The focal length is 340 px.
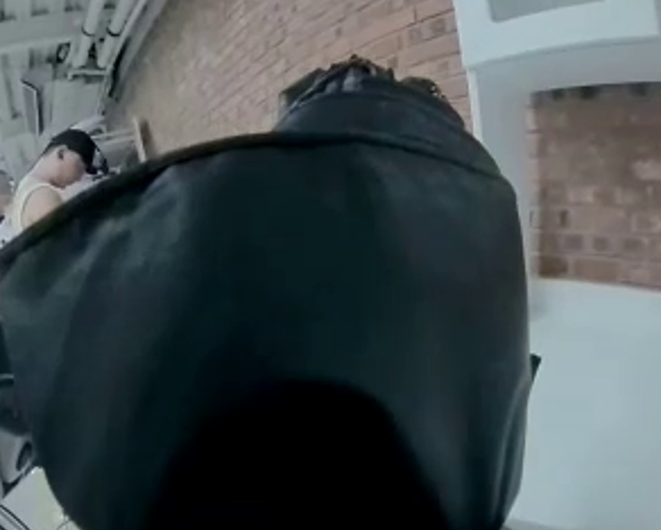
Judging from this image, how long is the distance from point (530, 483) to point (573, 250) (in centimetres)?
62.9

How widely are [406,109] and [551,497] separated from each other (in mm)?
377

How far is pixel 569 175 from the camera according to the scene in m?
0.688

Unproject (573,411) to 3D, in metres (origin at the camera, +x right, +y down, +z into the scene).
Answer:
(0.332, 0.186, 0.366)

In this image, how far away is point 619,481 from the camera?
0.238m

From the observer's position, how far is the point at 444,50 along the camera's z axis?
0.848 metres

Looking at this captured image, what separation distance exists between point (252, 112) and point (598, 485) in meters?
1.689

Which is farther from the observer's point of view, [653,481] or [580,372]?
[580,372]

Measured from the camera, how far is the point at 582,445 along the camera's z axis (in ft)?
0.998

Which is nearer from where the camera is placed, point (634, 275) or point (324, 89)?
point (324, 89)

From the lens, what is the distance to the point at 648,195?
1.845 ft

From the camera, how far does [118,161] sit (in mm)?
2704

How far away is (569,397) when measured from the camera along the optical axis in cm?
39.5

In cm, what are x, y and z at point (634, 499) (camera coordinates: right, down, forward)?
(30.8, 22.2, 21.0)

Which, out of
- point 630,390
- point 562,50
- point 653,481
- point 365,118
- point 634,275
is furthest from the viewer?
point 634,275

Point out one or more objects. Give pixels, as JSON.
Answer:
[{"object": "umbrella", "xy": [286, 345]}]

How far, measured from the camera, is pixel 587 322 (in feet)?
1.949

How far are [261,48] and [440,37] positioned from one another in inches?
32.41
